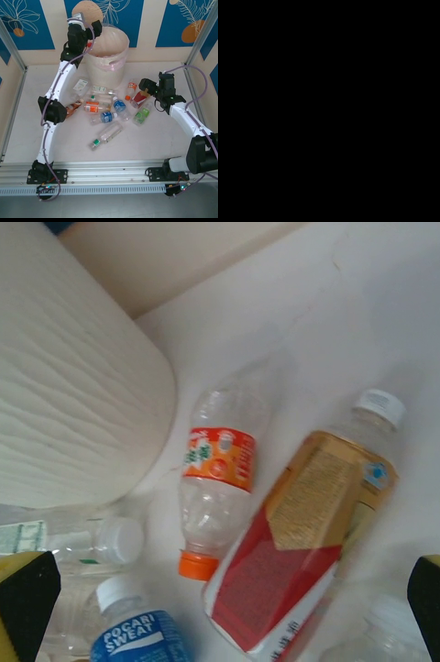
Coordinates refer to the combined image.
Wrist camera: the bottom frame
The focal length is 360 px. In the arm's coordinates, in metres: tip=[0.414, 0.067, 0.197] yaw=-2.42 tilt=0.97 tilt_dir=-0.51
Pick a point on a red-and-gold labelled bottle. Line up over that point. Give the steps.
Red-and-gold labelled bottle: at (303, 553)
Going straight down, the gripper lands at: (352, 592)
Offset right in the picture ~ -0.014 m
Offset up in the picture ~ 0.019 m
Picture right, in the arm's axes = (cos(yaw), sin(yaw)) = (cos(-2.42), sin(-2.42)) = (-0.751, -0.661)
Picture up, in the arm's axes = (-sin(yaw), cos(yaw)) = (0.661, -0.751)
Move = offset right * picture right + offset up * picture up = -0.014 * (-0.751, -0.661) + 0.019 * (0.661, -0.751) = (0.023, -0.005) m
Goal = tip + move = (0.414, 0.067) + (0.023, -0.005) = (0.437, 0.062) m
Distance to move = sqrt(0.023**2 + (-0.005)**2) = 0.024 m
Lined up before moving (within 0.02 m)? 0.024 >= 0.02, so no
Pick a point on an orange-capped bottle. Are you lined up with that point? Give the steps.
Orange-capped bottle: at (216, 474)
Going straight down, the gripper lands at: (352, 592)
Offset right in the picture ~ -0.076 m
Offset up in the picture ~ 0.079 m
Picture right, in the arm's axes = (cos(yaw), sin(yaw)) = (cos(-2.42), sin(-2.42)) = (-0.751, -0.661)
Picture up, in the arm's axes = (-sin(yaw), cos(yaw)) = (0.661, -0.751)
Move = offset right * picture right + offset up * picture up = -0.076 * (-0.751, -0.661) + 0.079 * (0.661, -0.751) = (0.109, -0.009) m
Goal = tip + move = (0.414, 0.067) + (0.109, -0.009) = (0.523, 0.058) m
Distance to move = sqrt(0.109**2 + (-0.009)**2) = 0.109 m
Lined up (within 0.02 m)? 0.109 >= 0.02, so no
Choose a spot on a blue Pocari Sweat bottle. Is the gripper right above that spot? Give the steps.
Blue Pocari Sweat bottle: at (134, 639)
Going straight down, the gripper lands at: (352, 592)
Offset right in the picture ~ -0.137 m
Offset up in the picture ~ -0.030 m
Picture right, in the arm's axes = (cos(yaw), sin(yaw)) = (cos(-2.42), sin(-2.42)) = (-0.751, -0.661)
Picture up, in the arm's axes = (-sin(yaw), cos(yaw)) = (0.661, -0.751)
Move = offset right * picture right + offset up * picture up = -0.137 * (-0.751, -0.661) + (-0.030) * (0.661, -0.751) = (0.083, 0.113) m
Goal = tip + move = (0.414, 0.067) + (0.083, 0.113) = (0.497, 0.180) m
Distance to move = sqrt(0.083**2 + 0.113**2) = 0.140 m
Lined up (within 0.02 m)? 0.140 >= 0.02, so no
